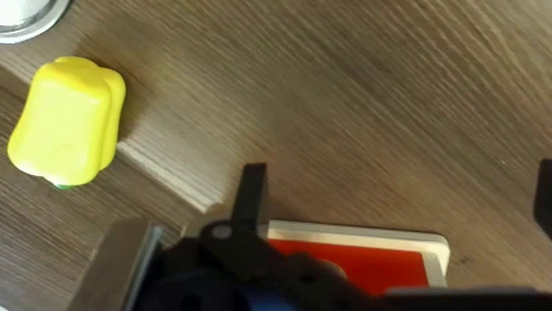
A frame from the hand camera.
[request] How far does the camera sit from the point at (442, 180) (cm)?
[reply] I'd estimate 27.5 centimeters.
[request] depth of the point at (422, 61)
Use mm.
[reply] The depth is 243 millimeters.
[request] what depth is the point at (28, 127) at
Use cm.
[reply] Looks like 24.3 centimeters.
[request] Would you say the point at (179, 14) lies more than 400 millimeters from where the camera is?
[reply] no
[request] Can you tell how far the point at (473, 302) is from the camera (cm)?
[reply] 9.3 centimeters, roughly.
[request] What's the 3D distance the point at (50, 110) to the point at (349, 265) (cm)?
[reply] Looks like 16.9 centimeters.
